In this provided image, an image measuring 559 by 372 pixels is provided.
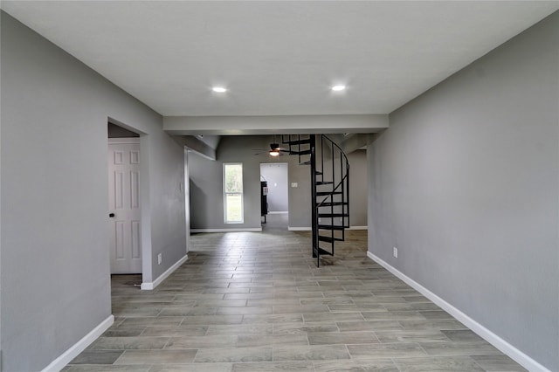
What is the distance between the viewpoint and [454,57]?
2.23 meters

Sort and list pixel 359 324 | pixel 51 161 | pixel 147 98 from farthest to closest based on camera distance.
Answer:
pixel 147 98
pixel 359 324
pixel 51 161

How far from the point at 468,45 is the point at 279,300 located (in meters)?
3.05

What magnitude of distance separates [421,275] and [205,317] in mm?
2591

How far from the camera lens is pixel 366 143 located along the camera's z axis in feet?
17.2

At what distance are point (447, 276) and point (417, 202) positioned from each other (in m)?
0.91

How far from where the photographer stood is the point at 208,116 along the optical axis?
13.1 ft

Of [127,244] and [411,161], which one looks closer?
[411,161]

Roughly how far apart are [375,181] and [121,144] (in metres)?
4.19

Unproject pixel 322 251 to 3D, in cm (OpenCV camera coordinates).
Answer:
(75, 113, 453)

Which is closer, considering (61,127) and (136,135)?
(61,127)

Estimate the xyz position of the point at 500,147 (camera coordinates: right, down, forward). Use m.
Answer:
(1.77, -0.31, 2.08)

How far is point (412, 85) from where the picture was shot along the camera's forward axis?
113 inches

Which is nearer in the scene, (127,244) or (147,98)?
(147,98)

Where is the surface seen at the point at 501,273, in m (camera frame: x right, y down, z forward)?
(1.79, 0.71, 2.10)

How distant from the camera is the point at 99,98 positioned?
8.12 ft

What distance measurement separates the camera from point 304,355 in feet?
6.82

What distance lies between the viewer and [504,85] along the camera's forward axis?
6.71 feet

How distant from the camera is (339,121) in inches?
158

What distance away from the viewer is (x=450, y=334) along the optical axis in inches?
92.5

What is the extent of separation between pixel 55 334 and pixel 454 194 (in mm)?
3612

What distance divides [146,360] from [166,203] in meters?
2.39

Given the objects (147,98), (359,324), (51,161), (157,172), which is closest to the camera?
(51,161)
